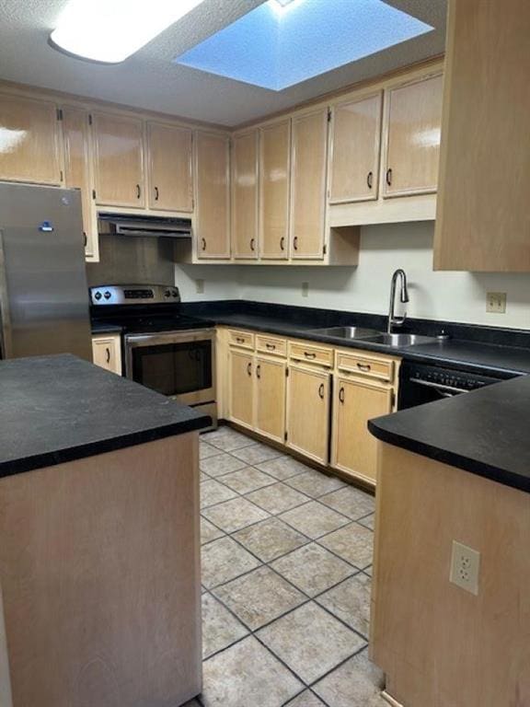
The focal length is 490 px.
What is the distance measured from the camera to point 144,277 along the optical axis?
4.10 meters

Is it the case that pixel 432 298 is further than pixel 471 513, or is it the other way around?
pixel 432 298

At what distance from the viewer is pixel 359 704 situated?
59.9 inches

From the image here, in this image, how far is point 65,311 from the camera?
307 cm

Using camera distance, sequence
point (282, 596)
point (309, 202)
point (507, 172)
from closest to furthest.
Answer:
1. point (507, 172)
2. point (282, 596)
3. point (309, 202)

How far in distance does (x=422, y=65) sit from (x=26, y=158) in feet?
7.97

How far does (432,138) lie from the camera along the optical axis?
2.65m

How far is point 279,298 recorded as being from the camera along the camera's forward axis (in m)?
4.27

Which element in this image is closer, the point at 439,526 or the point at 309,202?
the point at 439,526

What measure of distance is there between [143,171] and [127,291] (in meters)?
0.92

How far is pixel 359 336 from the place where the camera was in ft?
11.5

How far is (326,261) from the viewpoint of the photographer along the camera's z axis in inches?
134

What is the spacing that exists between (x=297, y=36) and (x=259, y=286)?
2.04 metres

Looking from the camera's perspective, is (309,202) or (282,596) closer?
(282,596)

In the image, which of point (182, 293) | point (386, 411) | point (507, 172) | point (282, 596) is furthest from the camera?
point (182, 293)

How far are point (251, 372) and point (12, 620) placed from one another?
269 centimetres

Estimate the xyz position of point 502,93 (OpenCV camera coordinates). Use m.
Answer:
(0.54, -0.59, 1.13)

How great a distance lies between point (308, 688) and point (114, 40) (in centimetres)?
289

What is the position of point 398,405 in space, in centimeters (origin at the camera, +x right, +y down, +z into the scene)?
(72, 28, 265)

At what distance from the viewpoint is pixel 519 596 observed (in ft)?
3.72

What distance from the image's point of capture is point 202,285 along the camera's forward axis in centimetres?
445

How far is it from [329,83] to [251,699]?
10.2 ft

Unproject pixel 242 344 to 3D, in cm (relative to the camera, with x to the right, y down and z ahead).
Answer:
(-17, -7, 380)
